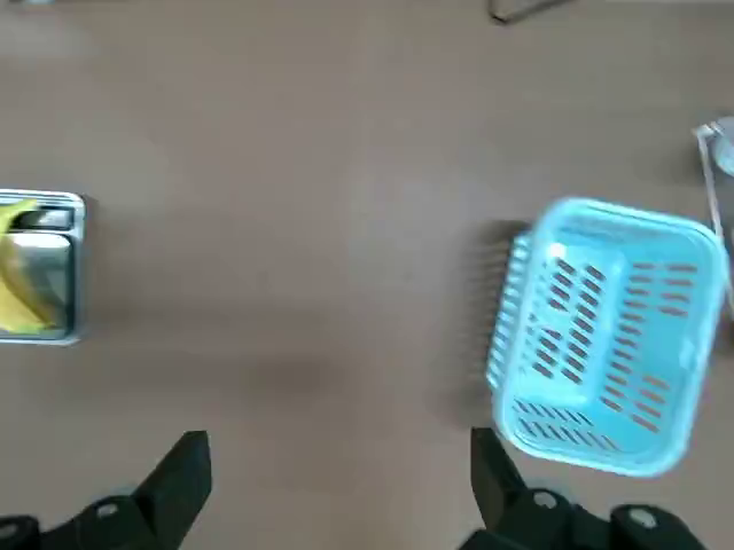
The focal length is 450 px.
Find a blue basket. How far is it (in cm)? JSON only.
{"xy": [613, 295], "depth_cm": 60.0}
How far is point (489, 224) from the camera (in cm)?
60.4
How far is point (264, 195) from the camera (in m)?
0.60
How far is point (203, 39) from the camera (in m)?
0.60
